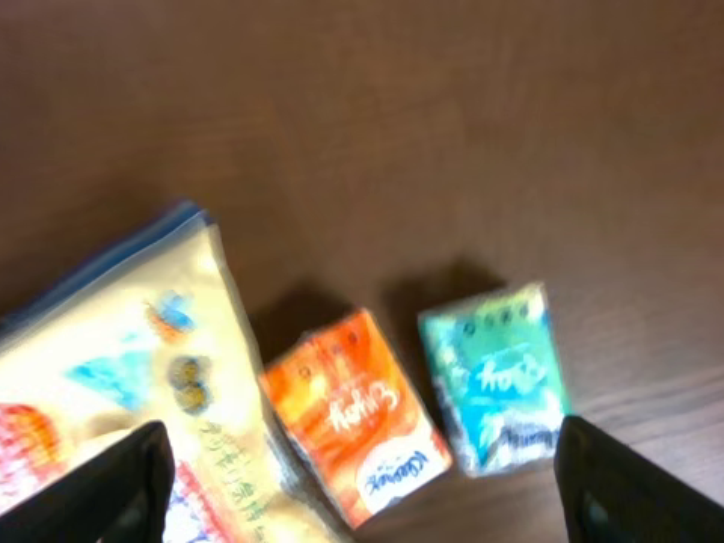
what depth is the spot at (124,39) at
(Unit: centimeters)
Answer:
21.5 cm.
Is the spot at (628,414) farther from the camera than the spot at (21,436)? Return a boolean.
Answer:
True
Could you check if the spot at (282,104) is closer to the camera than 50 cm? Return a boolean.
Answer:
True
